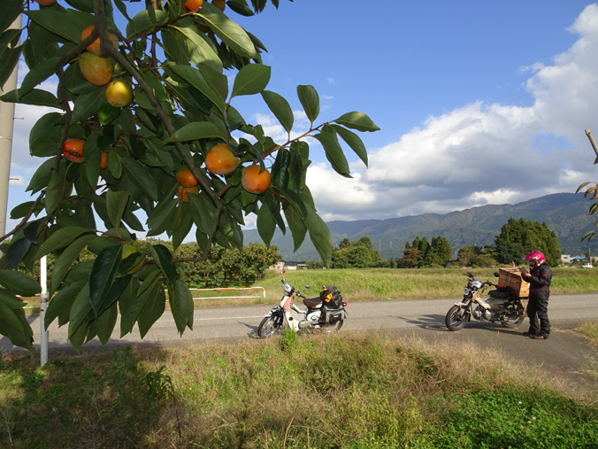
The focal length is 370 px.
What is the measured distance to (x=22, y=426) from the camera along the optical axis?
331 centimetres

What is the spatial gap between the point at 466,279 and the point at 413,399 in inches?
610

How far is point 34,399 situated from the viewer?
3.90 meters

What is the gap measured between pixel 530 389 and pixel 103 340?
421 centimetres

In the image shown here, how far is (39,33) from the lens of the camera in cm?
111

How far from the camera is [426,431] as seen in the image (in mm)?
3002

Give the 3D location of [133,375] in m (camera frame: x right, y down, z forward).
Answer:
(-1.97, 1.79, 4.41)

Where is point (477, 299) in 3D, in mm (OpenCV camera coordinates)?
(3364, 1419, 7007)

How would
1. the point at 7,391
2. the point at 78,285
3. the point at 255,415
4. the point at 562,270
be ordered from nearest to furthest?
the point at 78,285, the point at 255,415, the point at 7,391, the point at 562,270

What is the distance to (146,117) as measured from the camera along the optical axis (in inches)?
42.7

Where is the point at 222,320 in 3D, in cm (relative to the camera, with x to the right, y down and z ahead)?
(-183, 228, 889)

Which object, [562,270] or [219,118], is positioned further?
[562,270]

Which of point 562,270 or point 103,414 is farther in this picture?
point 562,270

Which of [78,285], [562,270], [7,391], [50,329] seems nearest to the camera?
[78,285]

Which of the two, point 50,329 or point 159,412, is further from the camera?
point 50,329

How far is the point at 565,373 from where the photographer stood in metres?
4.65

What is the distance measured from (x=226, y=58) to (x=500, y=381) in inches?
165

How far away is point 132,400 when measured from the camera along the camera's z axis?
3.69m

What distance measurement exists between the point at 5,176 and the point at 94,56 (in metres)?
1.82

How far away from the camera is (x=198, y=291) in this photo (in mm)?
14694

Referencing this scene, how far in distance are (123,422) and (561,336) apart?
7.18m

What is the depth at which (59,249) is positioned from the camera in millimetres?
935

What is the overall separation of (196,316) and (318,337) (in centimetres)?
464
